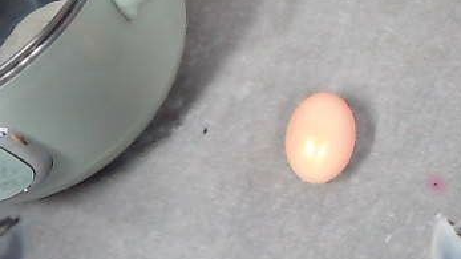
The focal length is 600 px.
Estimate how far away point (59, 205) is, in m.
0.427
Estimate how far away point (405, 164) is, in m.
0.374
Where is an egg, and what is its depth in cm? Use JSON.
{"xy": [322, 125], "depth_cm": 36.1}
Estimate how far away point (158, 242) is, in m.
0.395
